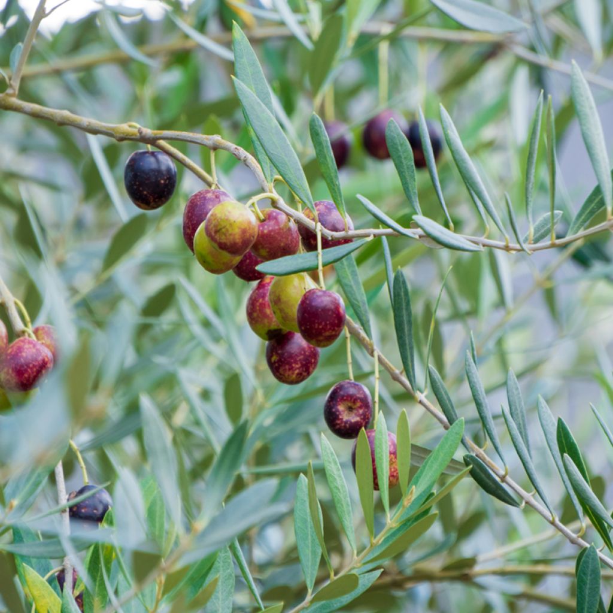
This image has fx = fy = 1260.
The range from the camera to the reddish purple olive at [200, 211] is 14.4 in.
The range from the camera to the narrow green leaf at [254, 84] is 14.7 in.
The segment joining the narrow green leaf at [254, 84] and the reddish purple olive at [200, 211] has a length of 1.6 in.
